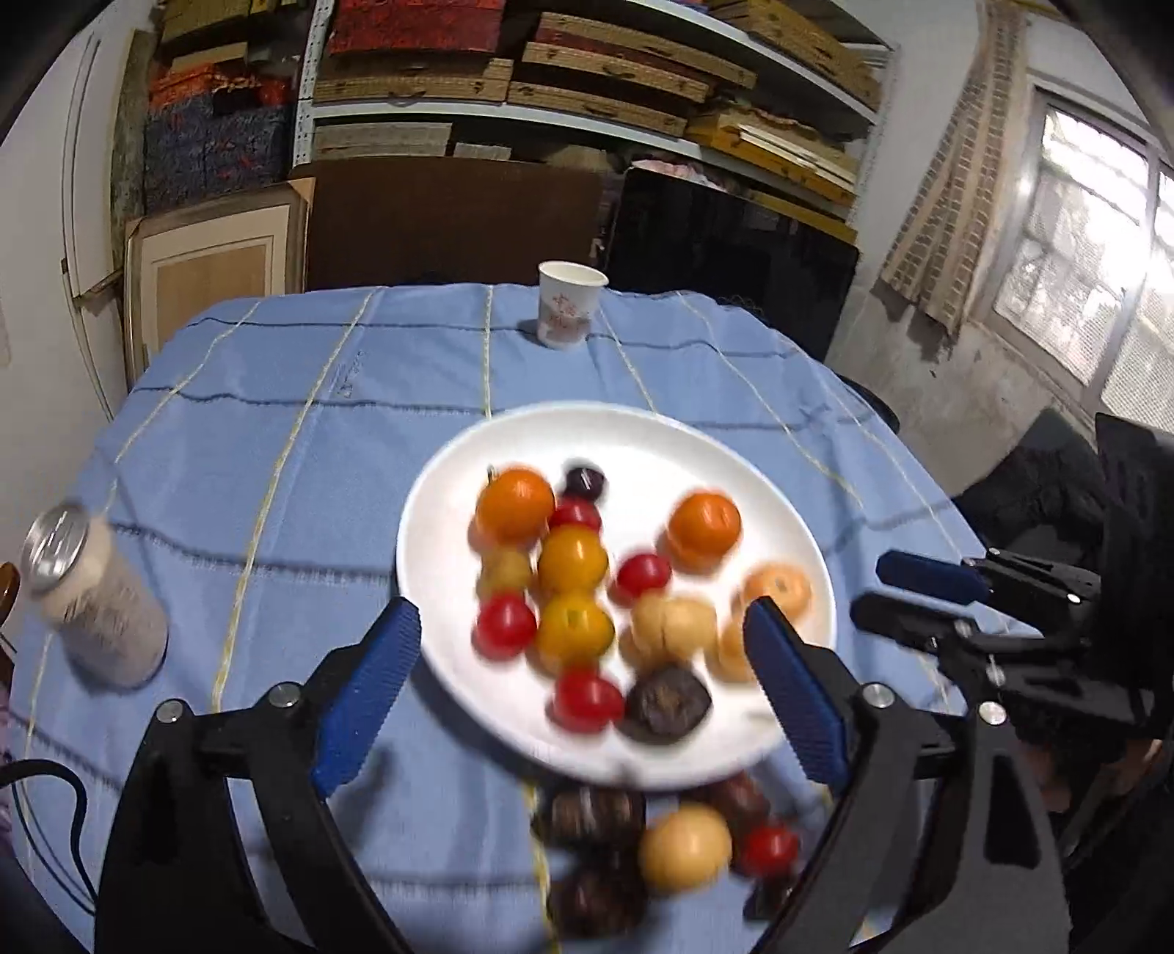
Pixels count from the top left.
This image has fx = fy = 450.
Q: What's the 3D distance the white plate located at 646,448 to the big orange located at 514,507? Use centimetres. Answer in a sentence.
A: The Euclidean distance from the white plate located at 646,448 to the big orange located at 514,507 measures 13.6 cm.
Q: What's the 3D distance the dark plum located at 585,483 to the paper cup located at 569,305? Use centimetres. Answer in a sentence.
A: The Euclidean distance from the dark plum located at 585,483 to the paper cup located at 569,305 measures 24.7 cm.
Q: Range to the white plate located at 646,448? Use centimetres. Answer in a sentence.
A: Looking through the camera, the white plate located at 646,448 is about 33.2 cm away.
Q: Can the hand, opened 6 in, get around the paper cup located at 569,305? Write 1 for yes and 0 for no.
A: 1
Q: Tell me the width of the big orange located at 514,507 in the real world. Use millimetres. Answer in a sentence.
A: The width across the big orange located at 514,507 works out to 39 mm.
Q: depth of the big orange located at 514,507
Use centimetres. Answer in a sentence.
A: The camera sees the big orange located at 514,507 at a depth of 23.1 cm.
